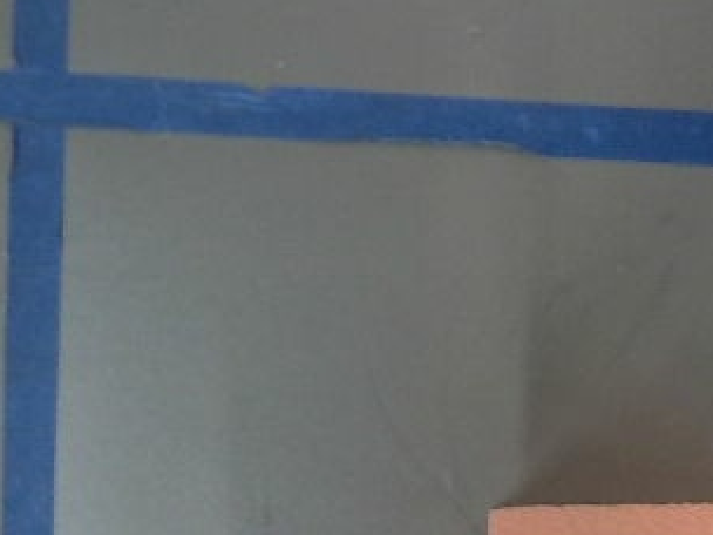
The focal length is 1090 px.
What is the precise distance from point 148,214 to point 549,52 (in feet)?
0.260

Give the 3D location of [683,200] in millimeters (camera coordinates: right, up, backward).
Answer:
(60, 12, -194)

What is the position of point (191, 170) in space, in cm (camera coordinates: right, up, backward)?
(-3.0, 1.8, -20.5)

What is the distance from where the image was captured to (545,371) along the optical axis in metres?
0.200

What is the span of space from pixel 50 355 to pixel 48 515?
31 millimetres

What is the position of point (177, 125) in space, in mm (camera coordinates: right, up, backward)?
(-32, 26, -205)

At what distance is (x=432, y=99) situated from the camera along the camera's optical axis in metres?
0.198

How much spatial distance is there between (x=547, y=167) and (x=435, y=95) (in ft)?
0.080

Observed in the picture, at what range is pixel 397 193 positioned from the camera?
201mm

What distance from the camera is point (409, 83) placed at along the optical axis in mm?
199

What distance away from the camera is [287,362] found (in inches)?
8.14

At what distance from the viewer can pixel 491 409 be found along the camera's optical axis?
0.203 m

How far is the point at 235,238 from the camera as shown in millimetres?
206

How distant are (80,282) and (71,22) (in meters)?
0.047

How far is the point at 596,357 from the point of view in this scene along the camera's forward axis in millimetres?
199

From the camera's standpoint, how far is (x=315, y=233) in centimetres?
20.4

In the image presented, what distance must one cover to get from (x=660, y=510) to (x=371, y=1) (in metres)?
0.107

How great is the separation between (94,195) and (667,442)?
0.379ft
